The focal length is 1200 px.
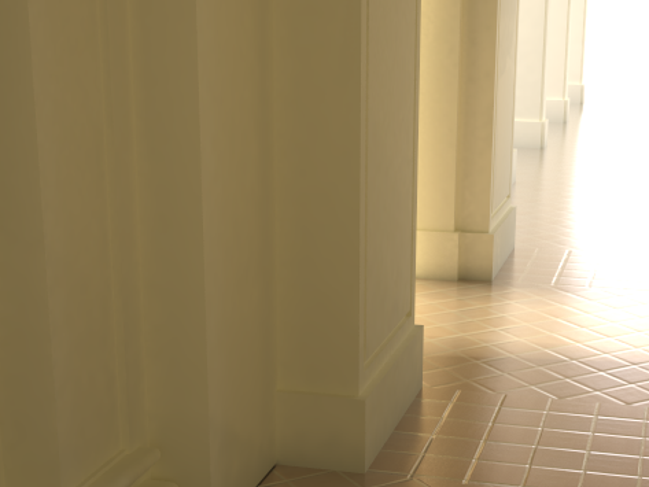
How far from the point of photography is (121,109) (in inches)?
205

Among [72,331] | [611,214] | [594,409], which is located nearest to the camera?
[72,331]

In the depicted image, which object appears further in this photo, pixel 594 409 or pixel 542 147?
pixel 542 147

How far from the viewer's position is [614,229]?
12889mm

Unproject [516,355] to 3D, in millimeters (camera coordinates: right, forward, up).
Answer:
(1368, 8455, -801)

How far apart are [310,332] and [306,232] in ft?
1.77

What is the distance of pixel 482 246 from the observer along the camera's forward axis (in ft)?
34.7

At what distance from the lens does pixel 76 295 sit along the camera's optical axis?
4.97 m

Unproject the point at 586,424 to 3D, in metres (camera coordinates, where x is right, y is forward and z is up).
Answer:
(1.58, 7.11, -1.09)

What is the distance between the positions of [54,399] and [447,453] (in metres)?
2.61

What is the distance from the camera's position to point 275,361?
21.1 ft

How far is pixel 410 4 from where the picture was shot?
7007mm

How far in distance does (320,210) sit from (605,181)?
10.6m

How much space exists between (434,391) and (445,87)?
351cm

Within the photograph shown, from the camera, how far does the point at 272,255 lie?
6.27 m

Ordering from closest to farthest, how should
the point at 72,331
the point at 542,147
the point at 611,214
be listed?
the point at 72,331 → the point at 611,214 → the point at 542,147

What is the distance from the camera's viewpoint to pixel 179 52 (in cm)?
520

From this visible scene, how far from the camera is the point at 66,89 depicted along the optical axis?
4819 millimetres

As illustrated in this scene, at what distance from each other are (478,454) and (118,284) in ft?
8.01

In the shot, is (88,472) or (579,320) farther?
(579,320)

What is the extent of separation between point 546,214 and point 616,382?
6.00 meters

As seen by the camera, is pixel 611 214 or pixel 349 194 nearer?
pixel 349 194

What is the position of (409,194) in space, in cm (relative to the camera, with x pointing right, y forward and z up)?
(52, 729, 29)
